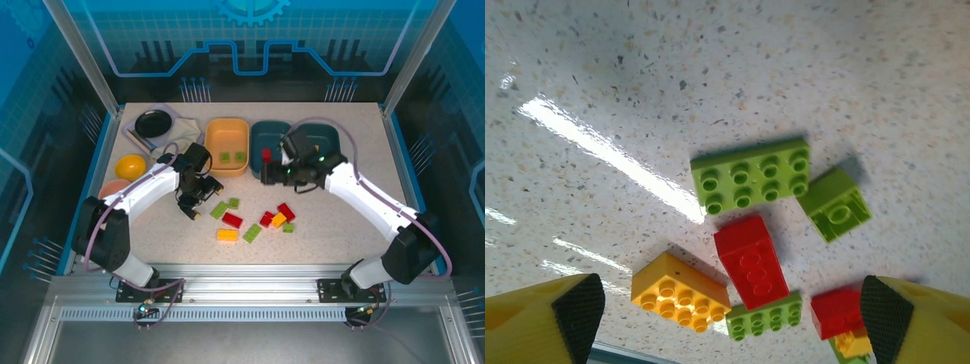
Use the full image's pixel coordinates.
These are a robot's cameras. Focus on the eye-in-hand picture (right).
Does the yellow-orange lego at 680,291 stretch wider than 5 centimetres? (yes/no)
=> no
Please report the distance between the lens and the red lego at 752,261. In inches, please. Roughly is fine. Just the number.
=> 7
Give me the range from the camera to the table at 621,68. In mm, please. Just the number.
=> 124
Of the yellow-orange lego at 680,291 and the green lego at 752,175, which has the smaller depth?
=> green lego
